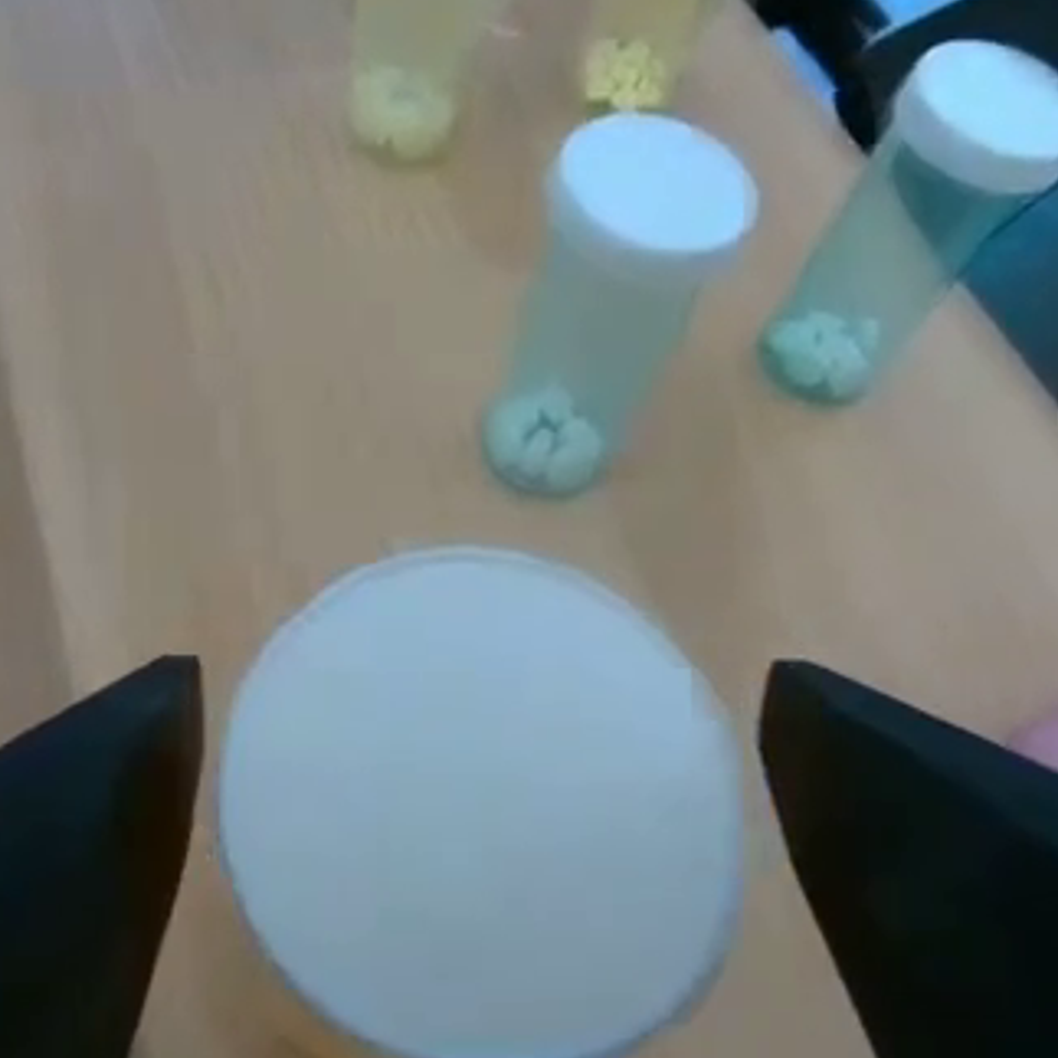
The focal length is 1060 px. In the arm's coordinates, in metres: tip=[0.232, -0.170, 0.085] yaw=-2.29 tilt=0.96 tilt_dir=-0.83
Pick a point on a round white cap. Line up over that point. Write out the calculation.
Round white cap: at (483, 800)
Going straight down, the gripper lands at: (484, 718)
Offset right in the image ≈ -0.004 m
Offset up in the image ≈ -0.014 m
Image right, in the arm's axes = (cos(yaw), sin(yaw)) = (cos(-2.29), sin(-2.29)) = (-0.659, -0.752)
Image up, in the arm's axes = (-sin(yaw), cos(yaw)) = (0.752, -0.659)
Move = offset right * image right + offset up * image up = -0.004 * (-0.659, -0.752) + (-0.014) * (0.752, -0.659) = (-0.008, 0.012) m
Goal = tip + move = (0.232, -0.170) + (-0.008, 0.012) = (0.224, -0.158) m
Length of the move = sqrt((-0.008)^2 + 0.012^2) = 0.014 m
Lined up already (within 0.02 m)? 0.014 < 0.02, so yes
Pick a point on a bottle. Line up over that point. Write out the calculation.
Bottle: at (650, 191)
Going straight down, the gripper lands at: (484, 718)
Offset right in the image ≈ 0.022 m
Offset up in the image ≈ 0.067 m
Image right, in the arm's axes = (cos(yaw), sin(yaw)) = (cos(-2.29), sin(-2.29)) = (-0.659, -0.752)
Image up, in the arm's axes = (-sin(yaw), cos(yaw)) = (0.752, -0.659)
Move = offset right * image right + offset up * image up = 0.022 * (-0.659, -0.752) + 0.067 * (0.752, -0.659) = (0.036, -0.061) m
Goal = tip + move = (0.232, -0.170) + (0.036, -0.061) = (0.268, -0.231) m
Length of the move = sqrt(0.036^2 + (-0.061)^2) = 0.071 m
Lined up already (within 0.02 m)? 0.071 >= 0.02, so no
